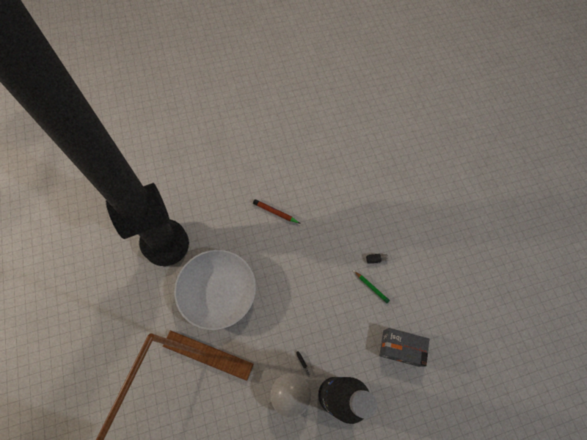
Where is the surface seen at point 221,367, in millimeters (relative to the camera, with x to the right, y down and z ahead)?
(-125, 255, 673)

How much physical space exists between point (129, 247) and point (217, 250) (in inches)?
7.00

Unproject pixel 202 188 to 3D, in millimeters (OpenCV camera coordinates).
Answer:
(-189, -65, 810)

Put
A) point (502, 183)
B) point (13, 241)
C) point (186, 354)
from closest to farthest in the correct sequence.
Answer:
point (186, 354) → point (13, 241) → point (502, 183)

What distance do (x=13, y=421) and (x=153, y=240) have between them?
0.370 metres

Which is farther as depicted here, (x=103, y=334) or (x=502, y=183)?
(x=502, y=183)

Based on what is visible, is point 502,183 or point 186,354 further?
point 502,183

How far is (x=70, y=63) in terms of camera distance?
91.1 cm

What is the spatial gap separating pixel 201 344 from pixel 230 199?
0.942 ft

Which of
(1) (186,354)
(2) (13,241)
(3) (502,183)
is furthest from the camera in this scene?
(3) (502,183)

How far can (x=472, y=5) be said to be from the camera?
1.051 metres

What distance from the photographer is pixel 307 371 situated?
2.244ft

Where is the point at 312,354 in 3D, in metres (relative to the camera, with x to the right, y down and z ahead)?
(0.034, 0.241, 0.700)

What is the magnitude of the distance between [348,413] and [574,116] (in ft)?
2.905

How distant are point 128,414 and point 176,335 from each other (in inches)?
5.67

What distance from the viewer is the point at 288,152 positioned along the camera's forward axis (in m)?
0.852

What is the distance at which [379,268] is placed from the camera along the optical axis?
0.766m

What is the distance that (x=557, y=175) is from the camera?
0.866 metres

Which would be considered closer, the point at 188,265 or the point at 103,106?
the point at 188,265

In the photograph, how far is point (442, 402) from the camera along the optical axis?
682 mm

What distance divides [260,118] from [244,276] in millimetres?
369

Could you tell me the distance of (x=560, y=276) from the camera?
779 millimetres

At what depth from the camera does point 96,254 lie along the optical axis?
29.41 inches
